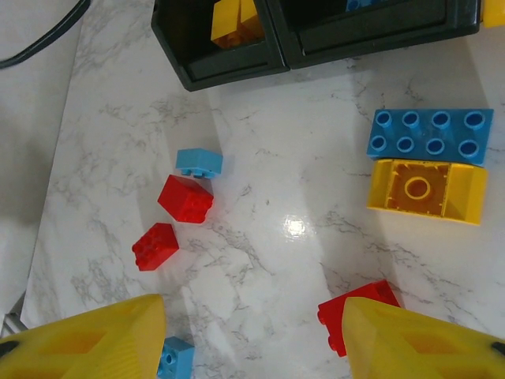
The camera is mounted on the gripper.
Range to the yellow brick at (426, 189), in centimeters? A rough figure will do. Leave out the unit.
18

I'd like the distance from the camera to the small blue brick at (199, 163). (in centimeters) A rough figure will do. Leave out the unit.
28

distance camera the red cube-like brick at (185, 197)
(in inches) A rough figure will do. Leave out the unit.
11

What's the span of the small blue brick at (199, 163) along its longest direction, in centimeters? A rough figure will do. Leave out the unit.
4

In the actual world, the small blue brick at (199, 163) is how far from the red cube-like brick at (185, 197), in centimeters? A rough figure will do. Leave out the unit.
3

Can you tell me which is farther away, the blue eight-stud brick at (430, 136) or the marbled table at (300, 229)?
marbled table

